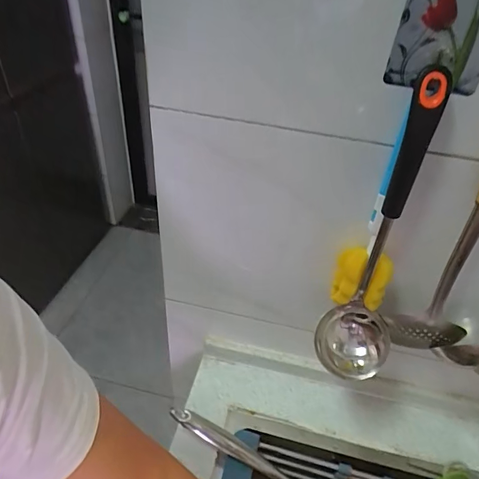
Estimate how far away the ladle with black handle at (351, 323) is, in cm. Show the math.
Opposite edges: (430, 66), (354, 380)
Physical size ≈ 31.4 cm
Size in pixels = sqrt((430 - 354)^2 + (380 - 66)^2) = 323 px
Focal length ≈ 410 px
Distance = focal length * physical size / size in pixels = 410 * 31.4 / 323 = 39.9 cm
